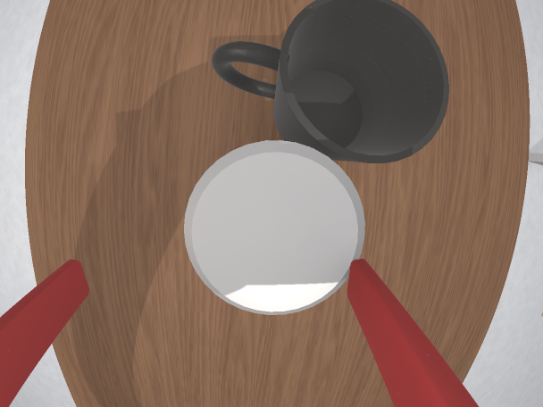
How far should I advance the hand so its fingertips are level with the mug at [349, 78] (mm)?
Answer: approx. 123mm
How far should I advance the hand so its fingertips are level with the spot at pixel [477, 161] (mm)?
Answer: approx. 121mm
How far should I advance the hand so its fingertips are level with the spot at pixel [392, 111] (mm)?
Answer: approx. 69mm
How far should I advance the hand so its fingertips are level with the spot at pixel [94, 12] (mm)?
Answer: approx. 155mm
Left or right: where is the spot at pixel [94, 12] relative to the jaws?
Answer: left
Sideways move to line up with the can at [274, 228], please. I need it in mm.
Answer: 24mm right
